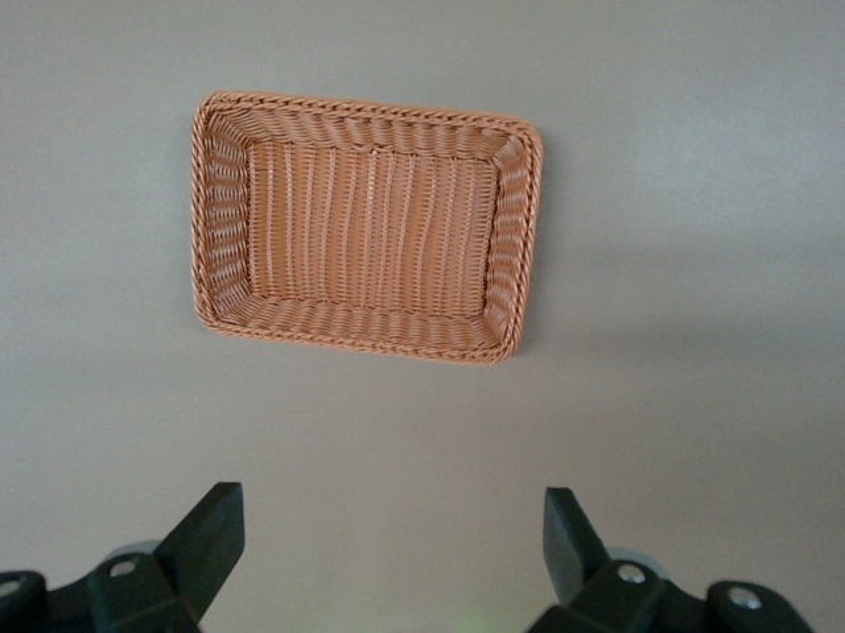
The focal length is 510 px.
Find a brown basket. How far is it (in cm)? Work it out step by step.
Pixel: (367, 227)
Endpoints: (193, 211), (532, 243)
Apparent span = √((532 - 193)² + (243 - 211)²) = 341 px
Actual span ≈ 34.5 cm
Distance from the camera = focal length × actual span / apparent span = 510 × 34.5 / 341 = 51.6 cm
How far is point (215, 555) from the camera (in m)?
0.13
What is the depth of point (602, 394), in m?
0.59
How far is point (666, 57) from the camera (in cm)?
51.5
